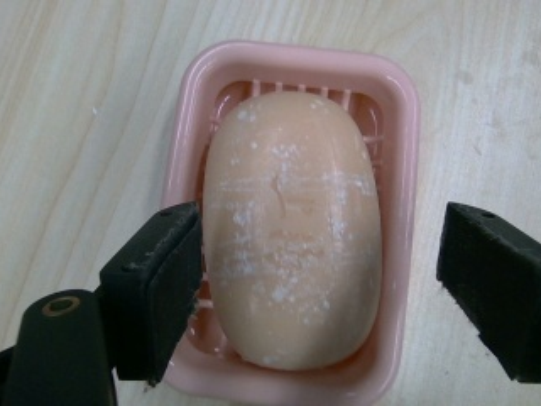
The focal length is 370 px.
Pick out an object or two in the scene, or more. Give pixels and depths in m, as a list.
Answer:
- pink soap dish (403,127): 0.125 m

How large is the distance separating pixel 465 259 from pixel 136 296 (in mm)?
74

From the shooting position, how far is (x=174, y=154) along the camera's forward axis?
12.8 centimetres

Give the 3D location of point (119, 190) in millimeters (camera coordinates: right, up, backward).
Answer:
(-65, 5, -161)

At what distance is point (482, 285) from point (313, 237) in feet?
0.152

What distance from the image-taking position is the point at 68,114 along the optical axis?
165mm

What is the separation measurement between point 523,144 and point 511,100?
0.066ft

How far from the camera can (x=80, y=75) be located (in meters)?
0.167

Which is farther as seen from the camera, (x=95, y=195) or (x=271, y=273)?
(x=95, y=195)

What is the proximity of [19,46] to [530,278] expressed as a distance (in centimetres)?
21.0

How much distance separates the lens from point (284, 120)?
116 mm

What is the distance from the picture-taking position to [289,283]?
109 mm

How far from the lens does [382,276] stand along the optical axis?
0.397ft

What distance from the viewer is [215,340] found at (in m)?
0.135

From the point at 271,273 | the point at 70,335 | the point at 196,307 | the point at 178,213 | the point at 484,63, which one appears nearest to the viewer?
the point at 70,335

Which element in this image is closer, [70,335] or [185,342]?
[70,335]

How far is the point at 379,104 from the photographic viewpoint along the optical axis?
13.3 centimetres

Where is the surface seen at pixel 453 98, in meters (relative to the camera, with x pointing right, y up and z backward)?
(0.081, 0.046, -0.157)
